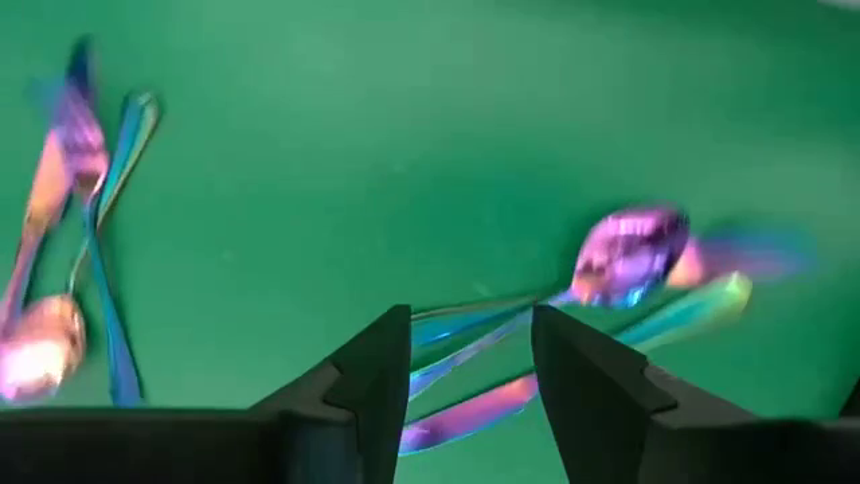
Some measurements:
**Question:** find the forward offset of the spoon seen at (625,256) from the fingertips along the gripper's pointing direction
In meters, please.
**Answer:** 0.102 meters forward.

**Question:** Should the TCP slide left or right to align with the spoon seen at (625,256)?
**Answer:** Hmm, right.

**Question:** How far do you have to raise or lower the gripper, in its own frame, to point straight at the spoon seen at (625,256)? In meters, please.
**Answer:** You'd move 0.024 meters down.

